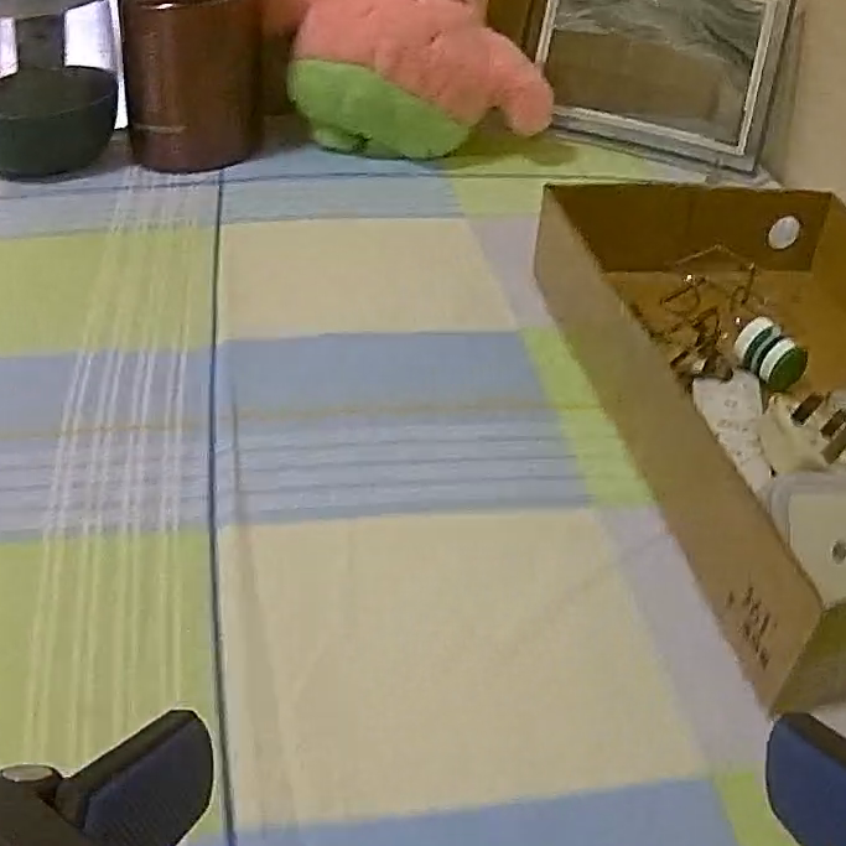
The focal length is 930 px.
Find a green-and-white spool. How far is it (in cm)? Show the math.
Position in the image: (768, 352)
Edge pixels: (738, 333), (801, 377)
Apparent span = √((801 − 738)² + (377 − 333)²) = 77 px
Actual span ≈ 4.4 cm
Depth = focal length × actual span / apparent span = 930 × 4.4 / 77 = 53.1 cm
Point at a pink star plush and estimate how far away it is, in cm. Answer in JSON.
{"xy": [413, 27], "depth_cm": 60.6}
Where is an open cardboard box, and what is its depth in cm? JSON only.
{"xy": [790, 634], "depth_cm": 32.4}
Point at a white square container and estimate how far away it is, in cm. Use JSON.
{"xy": [836, 544], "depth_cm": 35.9}
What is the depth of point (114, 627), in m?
0.347
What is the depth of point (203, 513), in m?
0.399
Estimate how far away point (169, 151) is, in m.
0.640
